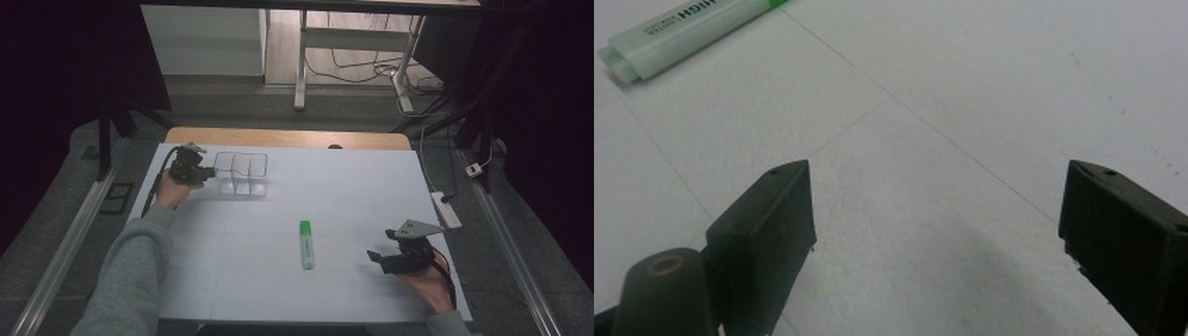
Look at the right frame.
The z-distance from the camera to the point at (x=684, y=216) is 14.2 cm.
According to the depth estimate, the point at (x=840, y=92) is 17.3 cm from the camera.
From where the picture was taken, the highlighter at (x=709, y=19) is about 18.3 cm away.
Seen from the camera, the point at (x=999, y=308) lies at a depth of 12.3 cm.
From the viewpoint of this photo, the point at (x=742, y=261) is 6.6 cm away.
